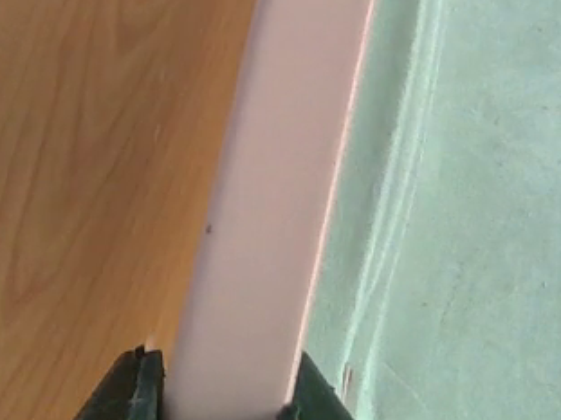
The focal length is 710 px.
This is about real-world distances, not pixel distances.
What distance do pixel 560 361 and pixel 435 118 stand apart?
0.057m

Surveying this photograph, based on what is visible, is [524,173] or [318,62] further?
[524,173]

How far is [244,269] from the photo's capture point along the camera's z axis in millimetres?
76

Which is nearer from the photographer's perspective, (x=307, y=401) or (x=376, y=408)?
(x=307, y=401)

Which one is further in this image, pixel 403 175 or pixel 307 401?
pixel 403 175

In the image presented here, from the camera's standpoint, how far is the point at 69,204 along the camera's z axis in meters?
0.322

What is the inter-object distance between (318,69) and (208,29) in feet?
0.984

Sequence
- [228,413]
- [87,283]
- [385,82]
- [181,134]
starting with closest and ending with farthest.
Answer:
1. [228,413]
2. [385,82]
3. [87,283]
4. [181,134]

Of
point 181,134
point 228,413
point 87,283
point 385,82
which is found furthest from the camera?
point 181,134

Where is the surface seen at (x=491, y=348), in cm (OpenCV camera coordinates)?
(4.3, 2.8, 15.6)

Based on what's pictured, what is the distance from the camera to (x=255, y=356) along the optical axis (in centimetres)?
7.4

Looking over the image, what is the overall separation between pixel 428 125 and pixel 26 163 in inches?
8.91

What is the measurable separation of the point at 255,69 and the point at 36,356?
0.826 ft

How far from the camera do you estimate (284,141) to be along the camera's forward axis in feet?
0.253

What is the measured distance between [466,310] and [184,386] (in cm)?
9.7

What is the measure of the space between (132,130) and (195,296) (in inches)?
10.82

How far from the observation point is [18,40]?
1.155 feet

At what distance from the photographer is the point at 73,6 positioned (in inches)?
14.31

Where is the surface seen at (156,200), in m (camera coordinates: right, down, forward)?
(-0.058, -0.004, 0.327)

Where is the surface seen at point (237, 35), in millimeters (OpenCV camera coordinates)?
(-23, -92, 365)

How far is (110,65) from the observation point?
1.152 feet

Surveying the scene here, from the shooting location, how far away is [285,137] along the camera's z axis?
7.7 centimetres

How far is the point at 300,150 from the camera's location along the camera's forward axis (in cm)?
7.7
